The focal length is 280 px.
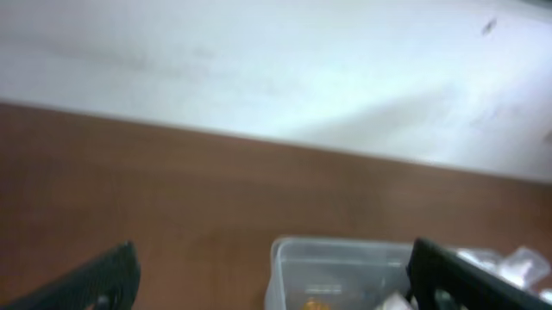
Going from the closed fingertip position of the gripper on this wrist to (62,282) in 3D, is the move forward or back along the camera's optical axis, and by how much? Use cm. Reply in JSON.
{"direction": "back", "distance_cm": 2.9}

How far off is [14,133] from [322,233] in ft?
1.831

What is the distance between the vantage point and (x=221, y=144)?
60.0 centimetres

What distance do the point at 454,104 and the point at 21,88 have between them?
91.2 cm

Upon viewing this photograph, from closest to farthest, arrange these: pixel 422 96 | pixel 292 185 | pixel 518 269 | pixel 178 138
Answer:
pixel 518 269 → pixel 292 185 → pixel 178 138 → pixel 422 96

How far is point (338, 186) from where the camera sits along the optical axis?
0.576 m

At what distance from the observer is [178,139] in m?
0.576

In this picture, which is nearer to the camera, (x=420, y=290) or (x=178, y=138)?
(x=420, y=290)

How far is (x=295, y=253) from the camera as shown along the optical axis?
1.028 feet

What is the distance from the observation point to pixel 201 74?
1.815ft

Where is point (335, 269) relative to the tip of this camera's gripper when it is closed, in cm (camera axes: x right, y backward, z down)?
(7.3, -24.8, 10.7)

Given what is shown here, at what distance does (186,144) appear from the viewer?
57.1cm

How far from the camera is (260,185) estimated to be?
1.716 feet

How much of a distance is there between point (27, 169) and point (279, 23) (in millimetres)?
478

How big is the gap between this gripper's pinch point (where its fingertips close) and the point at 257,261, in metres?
0.319

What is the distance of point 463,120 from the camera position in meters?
0.674

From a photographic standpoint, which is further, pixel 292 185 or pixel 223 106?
pixel 223 106

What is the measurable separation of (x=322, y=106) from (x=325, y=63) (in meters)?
0.095

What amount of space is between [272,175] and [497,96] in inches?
21.91

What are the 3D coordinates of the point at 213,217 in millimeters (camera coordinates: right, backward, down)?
(-99, -437, 97)

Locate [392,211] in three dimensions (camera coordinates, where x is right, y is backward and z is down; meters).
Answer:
(0.226, -0.549, 0.110)

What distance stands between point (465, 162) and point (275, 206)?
0.584 m

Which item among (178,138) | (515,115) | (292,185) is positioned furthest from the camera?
(515,115)

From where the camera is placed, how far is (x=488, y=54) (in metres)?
0.581

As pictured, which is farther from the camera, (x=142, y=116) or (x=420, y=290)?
(x=142, y=116)

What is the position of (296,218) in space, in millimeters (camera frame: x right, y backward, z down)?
(33, -476, 107)

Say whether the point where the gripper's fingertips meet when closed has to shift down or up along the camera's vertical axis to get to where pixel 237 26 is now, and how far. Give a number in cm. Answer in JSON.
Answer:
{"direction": "up", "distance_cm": 27.0}
